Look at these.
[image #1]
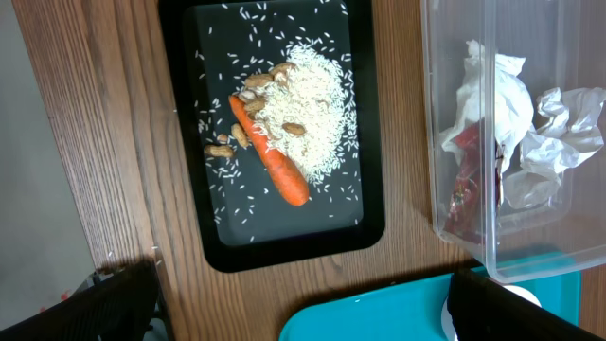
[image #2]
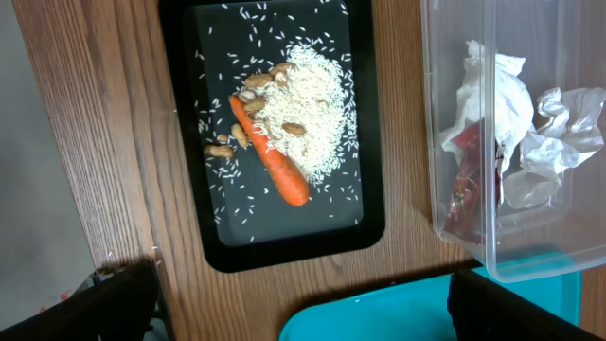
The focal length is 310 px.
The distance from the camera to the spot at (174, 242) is 32.6 cm.
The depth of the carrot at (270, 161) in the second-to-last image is 30.4 cm.
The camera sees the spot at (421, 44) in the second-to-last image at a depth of 33.3 cm.
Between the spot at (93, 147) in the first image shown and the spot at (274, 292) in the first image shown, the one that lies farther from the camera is the spot at (274, 292) in the first image shown.
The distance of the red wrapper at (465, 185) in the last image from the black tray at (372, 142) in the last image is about 10.6 cm.
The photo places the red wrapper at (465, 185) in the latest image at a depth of 32.1 cm.
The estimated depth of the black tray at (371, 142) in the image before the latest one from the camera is 34.1 cm.
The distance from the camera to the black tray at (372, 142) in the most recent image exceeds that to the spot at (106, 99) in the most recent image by 5.3 cm.
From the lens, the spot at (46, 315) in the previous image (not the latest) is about 6.1 cm away.
